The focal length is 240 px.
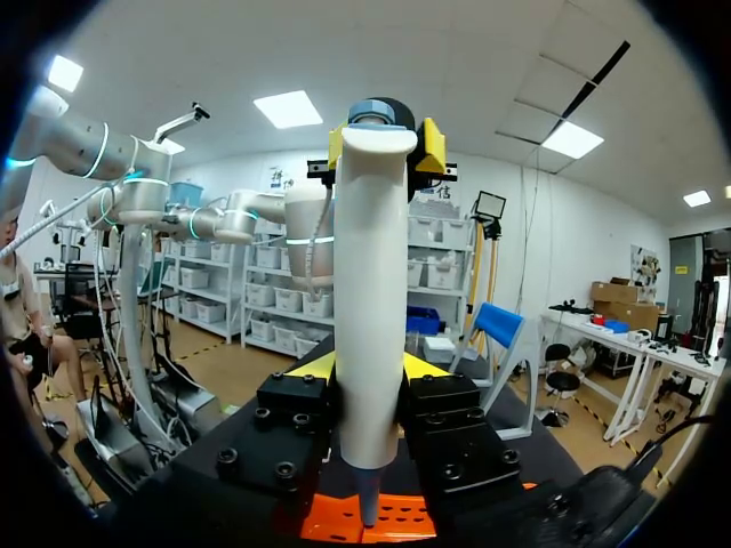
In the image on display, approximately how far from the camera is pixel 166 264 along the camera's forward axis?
51.53 inches

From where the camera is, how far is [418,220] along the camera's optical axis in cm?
219.6

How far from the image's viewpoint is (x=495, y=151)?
7.901 feet

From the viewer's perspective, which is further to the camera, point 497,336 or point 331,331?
point 331,331

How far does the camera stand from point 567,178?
2.430 meters

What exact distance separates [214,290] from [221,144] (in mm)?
2137

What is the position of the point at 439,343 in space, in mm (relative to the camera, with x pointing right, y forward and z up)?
(271, 893, -300)

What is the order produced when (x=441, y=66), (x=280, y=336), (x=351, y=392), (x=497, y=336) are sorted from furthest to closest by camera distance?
(x=280, y=336) → (x=441, y=66) → (x=497, y=336) → (x=351, y=392)

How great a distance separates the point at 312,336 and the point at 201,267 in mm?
2235

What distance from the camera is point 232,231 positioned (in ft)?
2.290

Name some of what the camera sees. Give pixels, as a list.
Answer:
- white pipette [367, 285]

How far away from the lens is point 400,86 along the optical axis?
162.5cm

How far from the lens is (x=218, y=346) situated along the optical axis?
2274 millimetres

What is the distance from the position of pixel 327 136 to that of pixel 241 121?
110.4 centimetres

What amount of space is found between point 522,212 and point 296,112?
2876 millimetres

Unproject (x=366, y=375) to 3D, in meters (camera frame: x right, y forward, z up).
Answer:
(-0.002, 0.077, -0.037)

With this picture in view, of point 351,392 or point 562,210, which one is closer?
point 351,392

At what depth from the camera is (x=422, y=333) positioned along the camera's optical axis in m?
2.078
